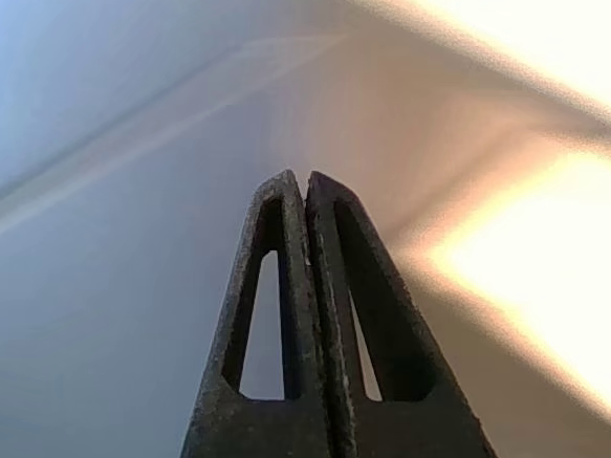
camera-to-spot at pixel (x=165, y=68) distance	2 feet
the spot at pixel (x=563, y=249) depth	5 feet
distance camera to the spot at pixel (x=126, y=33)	2 feet
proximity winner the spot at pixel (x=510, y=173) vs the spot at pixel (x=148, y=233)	the spot at pixel (x=148, y=233)
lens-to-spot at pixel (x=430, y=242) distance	5 feet
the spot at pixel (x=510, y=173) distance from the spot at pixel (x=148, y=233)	4 feet
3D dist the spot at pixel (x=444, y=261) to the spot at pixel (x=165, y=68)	3 feet
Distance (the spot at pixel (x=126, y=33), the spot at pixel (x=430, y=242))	3 feet
